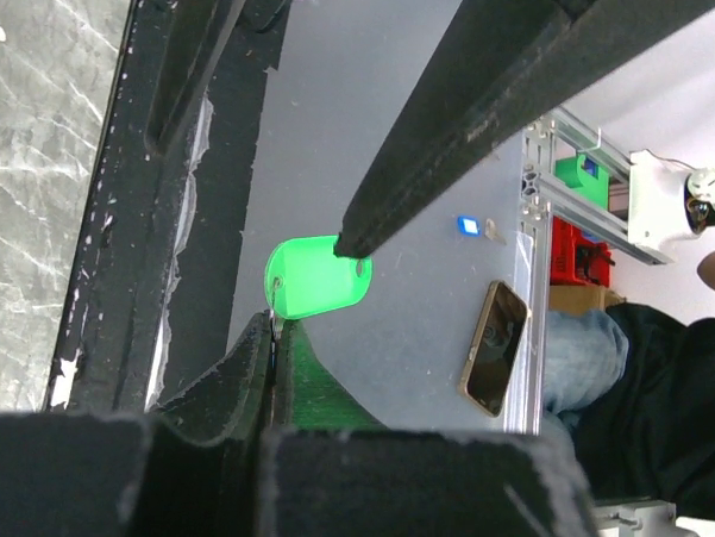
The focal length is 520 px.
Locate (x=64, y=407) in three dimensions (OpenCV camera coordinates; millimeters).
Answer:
(-189, 90, 312)

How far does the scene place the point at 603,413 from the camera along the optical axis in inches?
37.23

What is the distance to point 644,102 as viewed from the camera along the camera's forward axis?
1523 millimetres

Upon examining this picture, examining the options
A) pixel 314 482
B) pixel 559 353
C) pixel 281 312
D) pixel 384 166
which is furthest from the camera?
pixel 559 353

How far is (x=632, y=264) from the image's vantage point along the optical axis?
217.5 centimetres

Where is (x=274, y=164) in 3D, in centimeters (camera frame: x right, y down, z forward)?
(-7.1, -8.8, 43.0)

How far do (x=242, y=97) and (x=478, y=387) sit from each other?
1.302 feet

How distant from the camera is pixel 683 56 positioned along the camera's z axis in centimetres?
130.7

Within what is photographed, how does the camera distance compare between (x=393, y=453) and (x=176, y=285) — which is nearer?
(x=393, y=453)

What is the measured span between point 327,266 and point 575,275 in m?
2.062

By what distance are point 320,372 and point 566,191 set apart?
0.706 meters

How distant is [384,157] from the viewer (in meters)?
0.111

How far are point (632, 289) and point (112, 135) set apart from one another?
7.250 ft

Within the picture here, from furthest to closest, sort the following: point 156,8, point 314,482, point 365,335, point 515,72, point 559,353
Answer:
point 559,353
point 365,335
point 156,8
point 515,72
point 314,482

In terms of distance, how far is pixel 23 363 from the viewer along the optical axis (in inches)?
11.78

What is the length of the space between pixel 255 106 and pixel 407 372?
0.294m

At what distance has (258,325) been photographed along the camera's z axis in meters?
0.131

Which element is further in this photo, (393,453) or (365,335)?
(365,335)

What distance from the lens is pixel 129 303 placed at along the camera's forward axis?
0.344 meters

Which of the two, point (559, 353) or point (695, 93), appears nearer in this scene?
point (559, 353)

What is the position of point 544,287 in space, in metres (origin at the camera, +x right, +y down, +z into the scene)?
(0.248, 0.025, 0.717)

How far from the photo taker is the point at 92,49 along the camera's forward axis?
1.108 ft

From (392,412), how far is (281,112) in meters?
0.301
